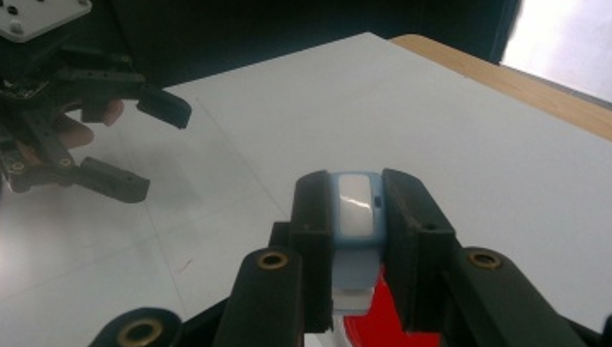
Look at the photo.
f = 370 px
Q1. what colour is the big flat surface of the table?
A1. it's white.

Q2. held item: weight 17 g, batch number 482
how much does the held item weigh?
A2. 17 g

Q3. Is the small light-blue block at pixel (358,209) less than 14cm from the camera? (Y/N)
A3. Y.

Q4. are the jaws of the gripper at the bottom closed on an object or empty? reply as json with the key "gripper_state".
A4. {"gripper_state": "closed on an object"}

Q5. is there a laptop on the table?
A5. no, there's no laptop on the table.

